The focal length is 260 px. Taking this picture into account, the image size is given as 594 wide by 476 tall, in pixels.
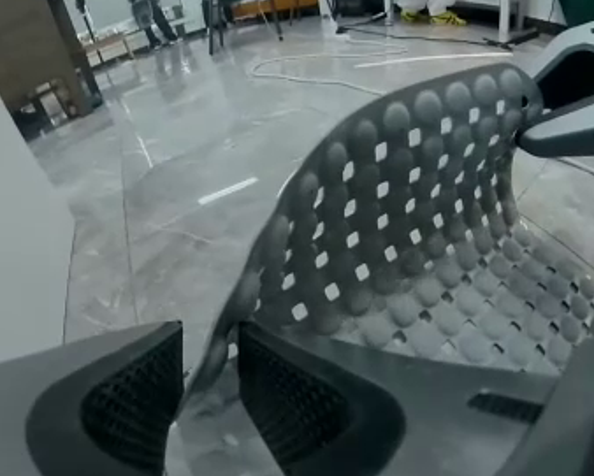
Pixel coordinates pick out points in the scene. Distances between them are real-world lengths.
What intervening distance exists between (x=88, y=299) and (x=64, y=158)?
548 mm

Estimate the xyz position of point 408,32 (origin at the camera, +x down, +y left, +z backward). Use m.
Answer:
(-1.016, -0.647, -1.162)

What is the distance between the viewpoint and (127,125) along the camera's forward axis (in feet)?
1.96

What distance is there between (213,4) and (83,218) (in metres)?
1.67

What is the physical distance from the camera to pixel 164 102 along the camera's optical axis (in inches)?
27.65

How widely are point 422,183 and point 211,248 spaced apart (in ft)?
0.67

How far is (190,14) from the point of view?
11.770 feet

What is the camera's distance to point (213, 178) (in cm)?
36.9

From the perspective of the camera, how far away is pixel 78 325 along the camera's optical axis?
0.675 feet

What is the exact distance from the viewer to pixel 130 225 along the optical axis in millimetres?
306

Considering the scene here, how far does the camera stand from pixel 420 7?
1.54 meters

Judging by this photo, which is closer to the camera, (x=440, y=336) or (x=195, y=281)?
(x=440, y=336)

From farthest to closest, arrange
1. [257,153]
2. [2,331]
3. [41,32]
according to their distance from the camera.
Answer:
1. [41,32]
2. [257,153]
3. [2,331]

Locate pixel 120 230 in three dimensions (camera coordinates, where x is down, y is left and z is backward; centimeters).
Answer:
(-0.3, 22.9, -30.0)

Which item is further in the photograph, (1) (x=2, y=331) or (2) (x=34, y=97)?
(2) (x=34, y=97)

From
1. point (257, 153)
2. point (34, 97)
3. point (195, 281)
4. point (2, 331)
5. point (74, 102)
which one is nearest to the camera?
point (2, 331)

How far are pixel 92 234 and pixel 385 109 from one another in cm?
37.1

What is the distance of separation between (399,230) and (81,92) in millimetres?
1178

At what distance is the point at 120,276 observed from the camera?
0.820 feet

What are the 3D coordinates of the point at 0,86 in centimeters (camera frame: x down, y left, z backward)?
(-54.8, 107.6, -49.1)

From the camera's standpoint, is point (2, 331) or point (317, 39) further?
point (317, 39)

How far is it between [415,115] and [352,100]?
1.408 ft

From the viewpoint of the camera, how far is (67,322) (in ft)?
0.68
